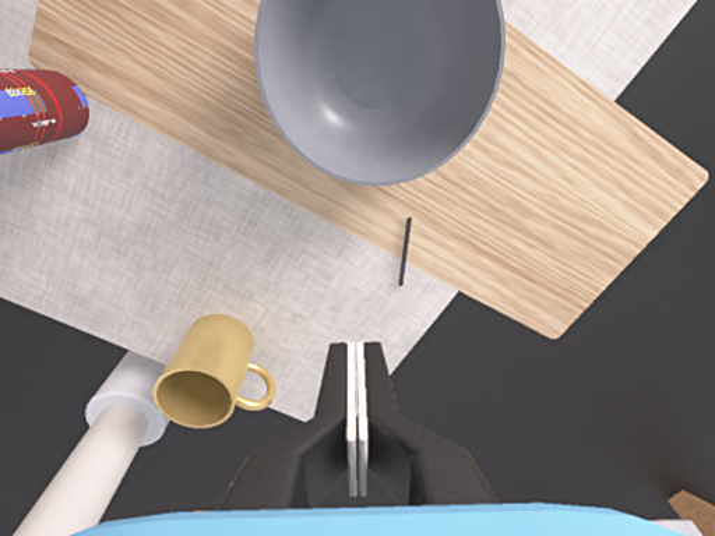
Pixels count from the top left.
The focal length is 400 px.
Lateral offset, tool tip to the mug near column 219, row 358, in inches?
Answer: left by 4.9 inches
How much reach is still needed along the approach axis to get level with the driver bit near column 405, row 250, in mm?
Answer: 292 millimetres
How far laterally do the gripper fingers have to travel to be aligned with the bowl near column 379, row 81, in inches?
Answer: right by 0.9 inches
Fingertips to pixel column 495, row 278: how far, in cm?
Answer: 35.7 centimetres
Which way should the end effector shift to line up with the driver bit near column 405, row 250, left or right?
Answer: right
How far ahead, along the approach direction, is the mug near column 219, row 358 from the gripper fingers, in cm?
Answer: 23.1 centimetres
